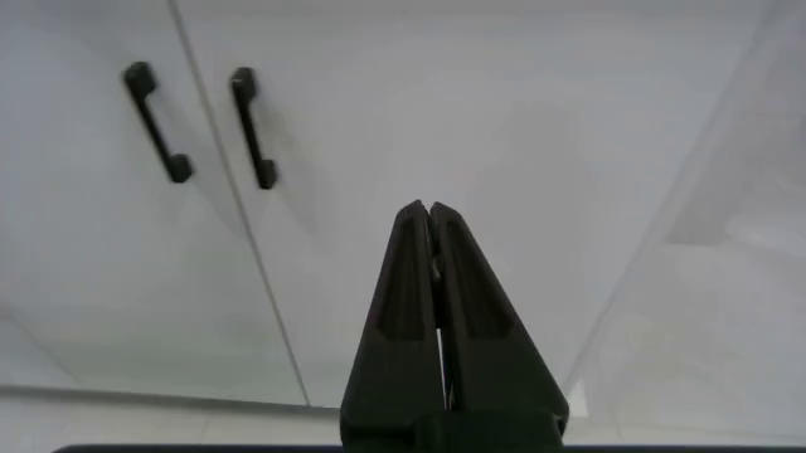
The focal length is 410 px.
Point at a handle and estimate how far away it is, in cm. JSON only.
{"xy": [242, 81], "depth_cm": 27.7}
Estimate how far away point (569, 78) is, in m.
0.269
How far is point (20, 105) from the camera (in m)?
0.317
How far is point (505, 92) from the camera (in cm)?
28.0
